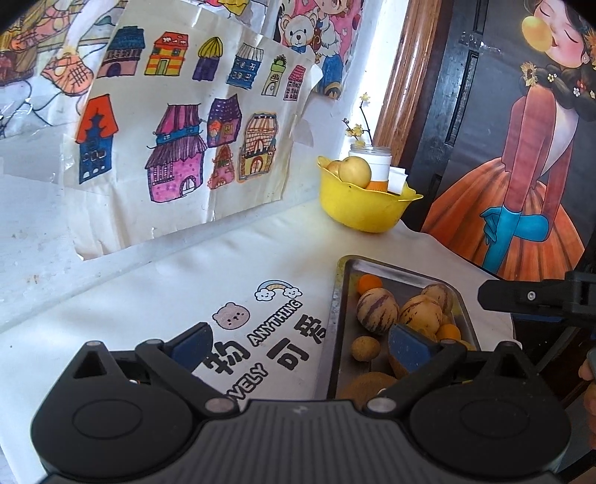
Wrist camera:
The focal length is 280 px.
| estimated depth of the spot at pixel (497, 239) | 71.7 centimetres |
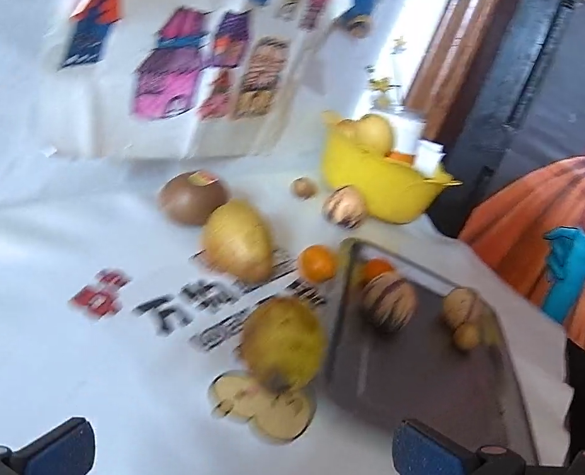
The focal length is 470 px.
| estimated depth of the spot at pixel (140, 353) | 26.1 centimetres |
